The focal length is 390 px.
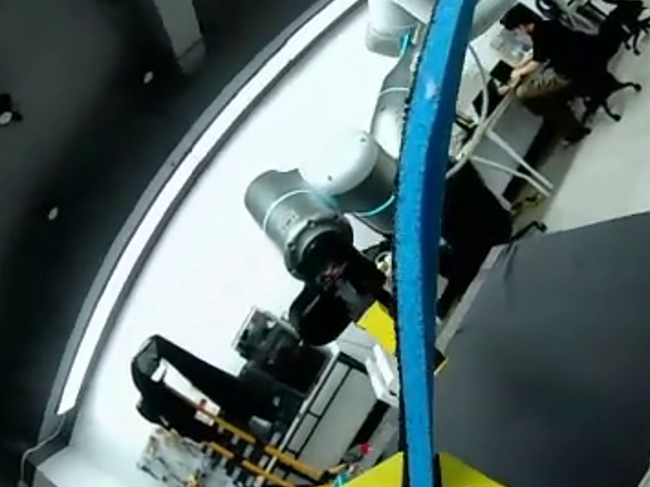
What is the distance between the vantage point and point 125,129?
9.543 ft

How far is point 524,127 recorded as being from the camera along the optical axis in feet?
11.631

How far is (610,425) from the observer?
310 mm

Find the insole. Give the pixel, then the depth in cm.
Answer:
(423, 281), 7.3 cm

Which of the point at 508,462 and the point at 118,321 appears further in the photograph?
the point at 118,321

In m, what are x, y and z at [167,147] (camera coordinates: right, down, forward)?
(-1.314, -0.807, 2.934)

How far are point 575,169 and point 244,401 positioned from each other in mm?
2959

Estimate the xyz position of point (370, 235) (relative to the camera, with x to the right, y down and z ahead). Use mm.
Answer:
(370, -67, 3150)

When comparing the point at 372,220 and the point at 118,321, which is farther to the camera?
the point at 118,321

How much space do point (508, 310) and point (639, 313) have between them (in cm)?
35.8

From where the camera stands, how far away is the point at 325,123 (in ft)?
10.931

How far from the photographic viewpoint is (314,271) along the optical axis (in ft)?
1.413

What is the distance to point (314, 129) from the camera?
3321 millimetres

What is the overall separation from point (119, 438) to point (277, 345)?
1.913 metres

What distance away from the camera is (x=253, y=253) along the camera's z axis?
123.81 inches

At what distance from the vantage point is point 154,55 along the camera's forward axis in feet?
8.982

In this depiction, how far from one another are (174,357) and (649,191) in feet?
9.676

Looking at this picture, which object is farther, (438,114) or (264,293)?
(264,293)
